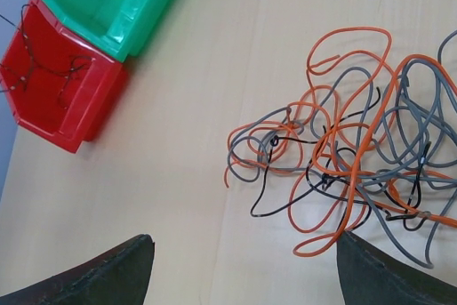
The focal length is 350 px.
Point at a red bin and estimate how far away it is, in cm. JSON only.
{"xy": [63, 85], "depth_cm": 50.9}
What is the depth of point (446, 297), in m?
0.078
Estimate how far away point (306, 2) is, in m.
0.278
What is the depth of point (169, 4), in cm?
39.2
